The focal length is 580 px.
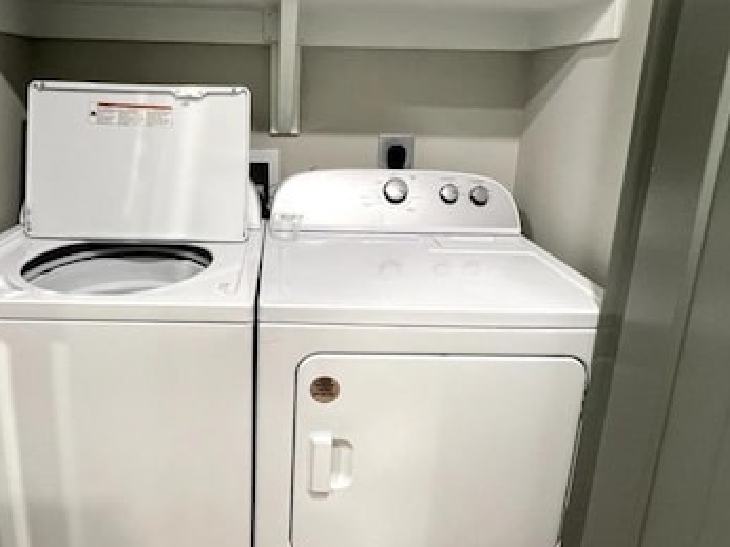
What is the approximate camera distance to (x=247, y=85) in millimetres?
1918

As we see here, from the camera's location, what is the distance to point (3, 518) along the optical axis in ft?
4.26

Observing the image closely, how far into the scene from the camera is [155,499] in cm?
133

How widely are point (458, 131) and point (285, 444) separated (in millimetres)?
1255

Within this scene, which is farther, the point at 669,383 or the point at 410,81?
the point at 410,81

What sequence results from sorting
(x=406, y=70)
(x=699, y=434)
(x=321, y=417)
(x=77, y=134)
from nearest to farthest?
(x=699, y=434) → (x=321, y=417) → (x=77, y=134) → (x=406, y=70)

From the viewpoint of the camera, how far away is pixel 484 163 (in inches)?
82.6

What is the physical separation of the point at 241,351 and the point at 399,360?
337 millimetres

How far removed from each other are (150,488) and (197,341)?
386 mm

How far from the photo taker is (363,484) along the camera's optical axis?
1.38 metres

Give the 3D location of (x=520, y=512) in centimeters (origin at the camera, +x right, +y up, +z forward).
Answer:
(34, -54, 146)

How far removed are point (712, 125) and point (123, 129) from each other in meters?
1.43

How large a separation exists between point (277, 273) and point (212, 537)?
0.63 m

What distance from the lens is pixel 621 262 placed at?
1170mm

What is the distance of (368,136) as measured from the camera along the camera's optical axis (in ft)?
6.62

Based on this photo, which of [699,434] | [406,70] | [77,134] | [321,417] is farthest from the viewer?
[406,70]

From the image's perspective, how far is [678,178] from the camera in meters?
0.97

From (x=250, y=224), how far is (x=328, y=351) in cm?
64

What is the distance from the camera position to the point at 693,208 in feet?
3.07

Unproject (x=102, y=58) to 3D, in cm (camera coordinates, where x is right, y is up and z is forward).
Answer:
(-90, 73, 181)

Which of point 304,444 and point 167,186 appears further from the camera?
point 167,186

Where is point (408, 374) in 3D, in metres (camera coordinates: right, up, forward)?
(0.08, -0.21, 1.29)

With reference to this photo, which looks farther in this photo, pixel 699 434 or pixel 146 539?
pixel 146 539
